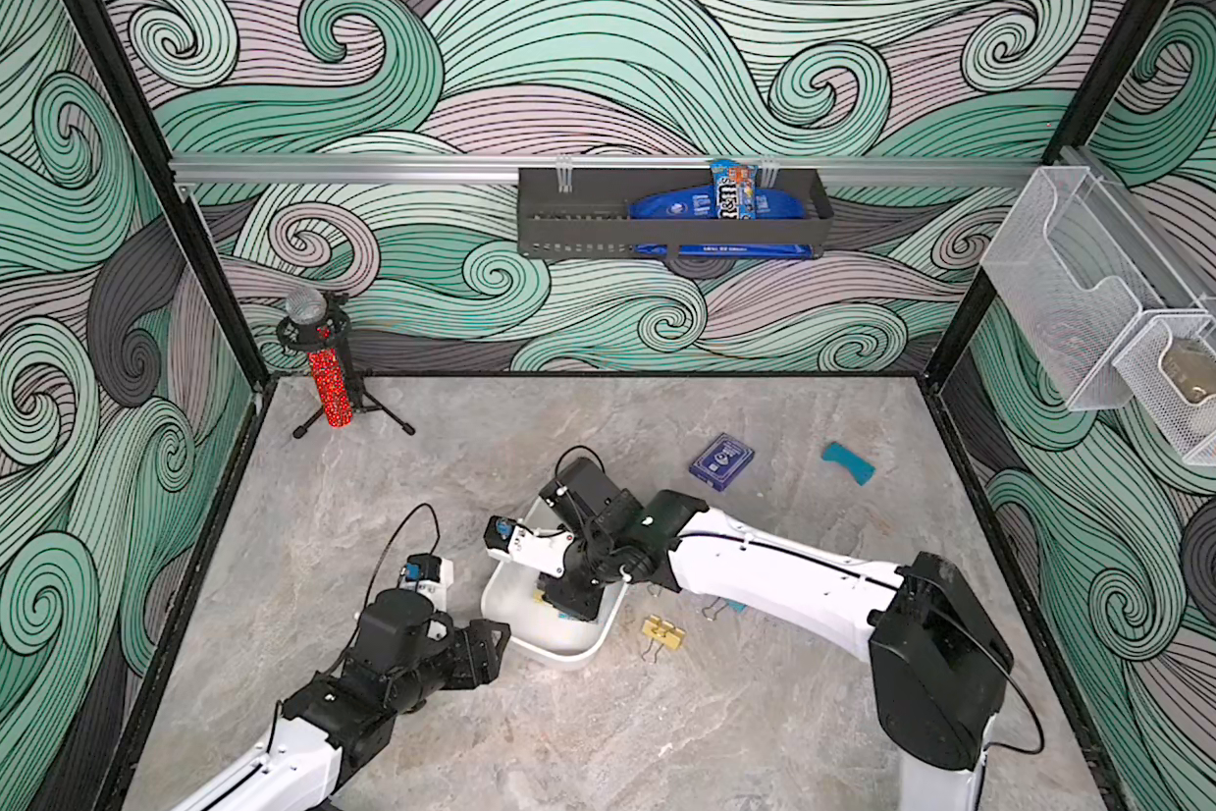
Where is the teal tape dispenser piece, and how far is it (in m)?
(861, 470), 1.100 m
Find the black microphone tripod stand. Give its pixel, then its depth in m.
(330, 334), 0.955 m
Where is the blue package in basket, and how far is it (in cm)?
(736, 193), 91.8 cm
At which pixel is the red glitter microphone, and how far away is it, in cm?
(334, 397), 104.6 cm
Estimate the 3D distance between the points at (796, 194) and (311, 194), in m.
0.681
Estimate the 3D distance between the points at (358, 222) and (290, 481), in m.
0.404
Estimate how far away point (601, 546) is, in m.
0.702
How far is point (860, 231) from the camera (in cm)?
106.6
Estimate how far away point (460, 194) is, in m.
1.023
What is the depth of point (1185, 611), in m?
0.786
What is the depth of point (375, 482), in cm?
109.3
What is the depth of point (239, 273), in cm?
112.1
